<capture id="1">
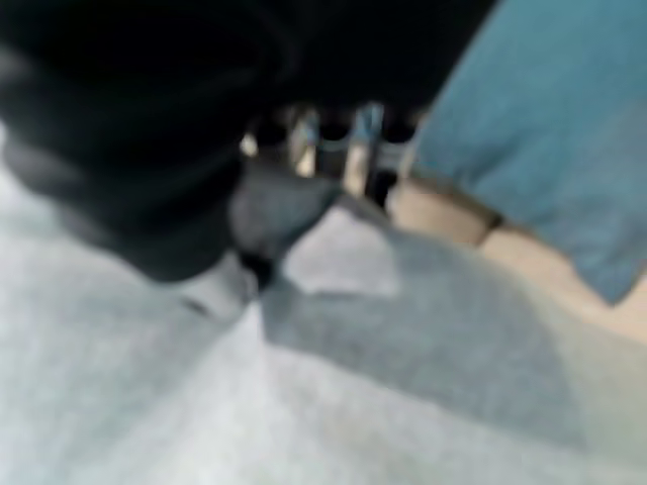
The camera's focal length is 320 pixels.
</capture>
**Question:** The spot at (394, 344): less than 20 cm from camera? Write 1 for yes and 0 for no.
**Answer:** 1

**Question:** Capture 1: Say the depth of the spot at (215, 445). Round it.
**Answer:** 10 cm

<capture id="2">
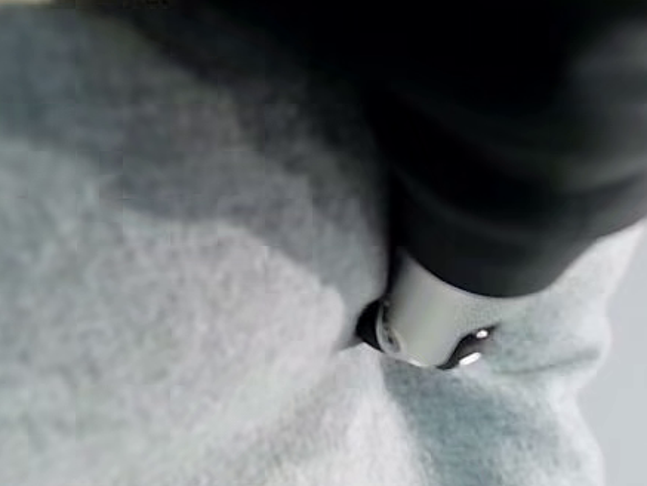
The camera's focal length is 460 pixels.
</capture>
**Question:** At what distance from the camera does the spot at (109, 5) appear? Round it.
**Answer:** 6 cm

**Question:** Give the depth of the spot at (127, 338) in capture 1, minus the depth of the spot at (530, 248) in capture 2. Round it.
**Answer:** 3 cm

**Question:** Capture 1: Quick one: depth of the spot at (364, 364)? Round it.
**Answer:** 11 cm

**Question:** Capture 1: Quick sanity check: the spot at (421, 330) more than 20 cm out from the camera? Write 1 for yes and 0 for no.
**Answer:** 0

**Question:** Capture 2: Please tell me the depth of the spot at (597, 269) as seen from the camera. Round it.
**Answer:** 10 cm

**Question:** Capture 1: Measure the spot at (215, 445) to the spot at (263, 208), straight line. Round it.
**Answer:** 8 cm

